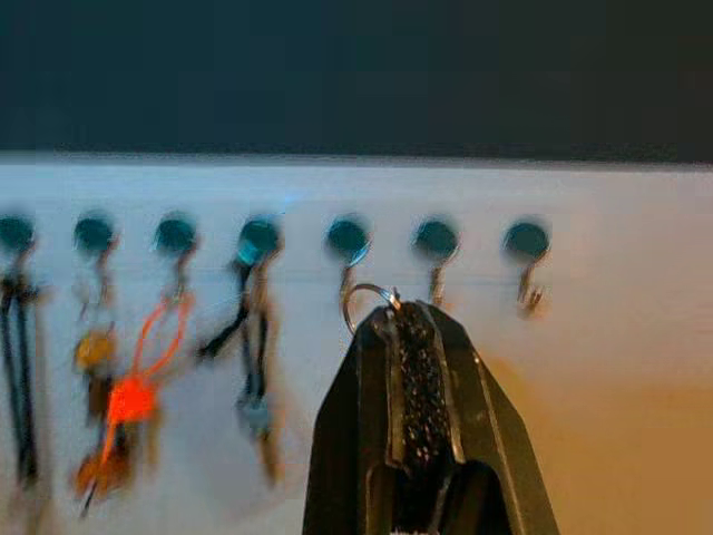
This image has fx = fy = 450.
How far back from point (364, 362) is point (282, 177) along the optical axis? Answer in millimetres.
125

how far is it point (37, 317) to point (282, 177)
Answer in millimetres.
143

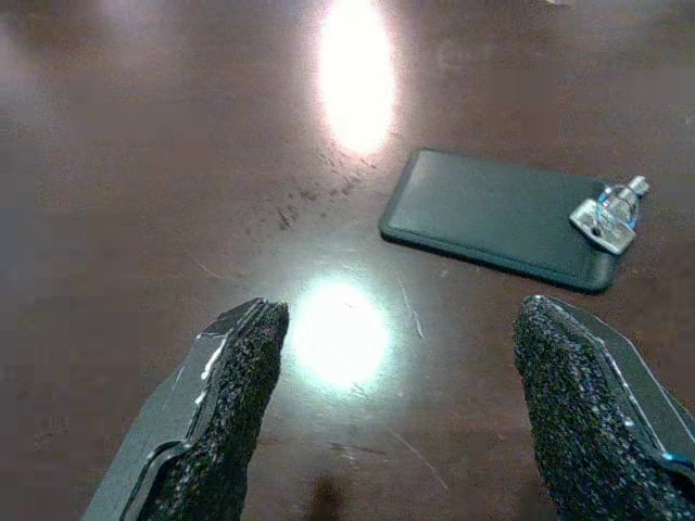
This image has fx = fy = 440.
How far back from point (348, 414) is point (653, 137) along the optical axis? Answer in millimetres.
70

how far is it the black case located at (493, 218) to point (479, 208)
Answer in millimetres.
9

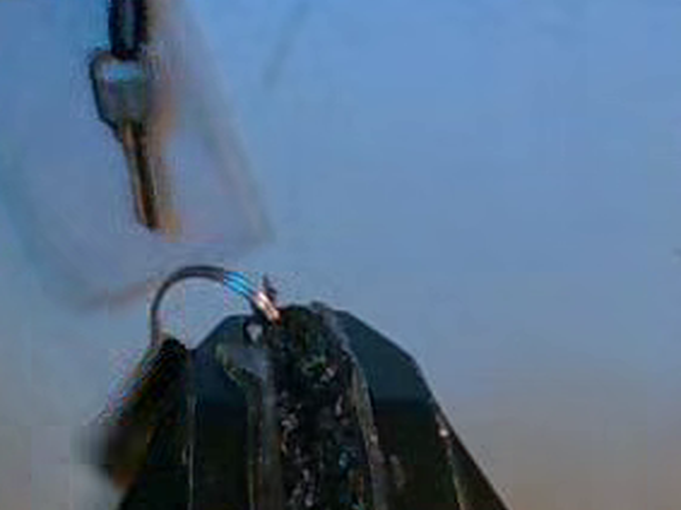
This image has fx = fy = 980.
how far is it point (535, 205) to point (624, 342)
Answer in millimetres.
40

